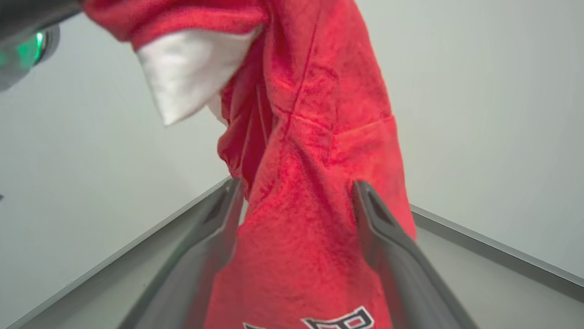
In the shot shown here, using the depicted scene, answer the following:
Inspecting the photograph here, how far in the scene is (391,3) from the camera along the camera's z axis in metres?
0.469

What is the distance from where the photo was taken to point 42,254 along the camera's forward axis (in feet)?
1.453

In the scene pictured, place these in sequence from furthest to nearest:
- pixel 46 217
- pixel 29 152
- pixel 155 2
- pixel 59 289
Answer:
pixel 59 289, pixel 46 217, pixel 29 152, pixel 155 2

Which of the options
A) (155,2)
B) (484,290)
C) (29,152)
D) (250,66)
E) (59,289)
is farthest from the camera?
(484,290)

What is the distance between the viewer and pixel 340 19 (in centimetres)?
9.2

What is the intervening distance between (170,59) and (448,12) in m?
0.495

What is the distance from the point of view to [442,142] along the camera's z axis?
53.1 centimetres

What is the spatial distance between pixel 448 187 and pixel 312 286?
1.816ft

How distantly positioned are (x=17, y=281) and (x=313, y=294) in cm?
57.4

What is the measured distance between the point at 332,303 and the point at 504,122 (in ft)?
1.622

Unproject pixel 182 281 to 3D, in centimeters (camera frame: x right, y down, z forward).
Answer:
(-2.7, 2.9, 6.7)

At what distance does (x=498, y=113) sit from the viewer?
0.451m

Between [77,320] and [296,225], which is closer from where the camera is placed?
[296,225]

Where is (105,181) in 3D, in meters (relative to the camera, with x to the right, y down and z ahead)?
(-0.339, 0.032, 0.486)

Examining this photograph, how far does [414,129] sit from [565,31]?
0.257 meters

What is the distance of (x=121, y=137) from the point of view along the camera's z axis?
1.579ft

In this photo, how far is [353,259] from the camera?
111 mm

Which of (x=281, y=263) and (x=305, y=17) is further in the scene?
(x=281, y=263)

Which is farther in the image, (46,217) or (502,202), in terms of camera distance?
(502,202)

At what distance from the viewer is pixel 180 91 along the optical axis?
84mm

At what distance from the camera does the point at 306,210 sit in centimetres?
10.6

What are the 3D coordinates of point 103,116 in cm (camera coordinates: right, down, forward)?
(-31.3, -8.0, 44.4)

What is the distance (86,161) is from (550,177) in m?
0.778
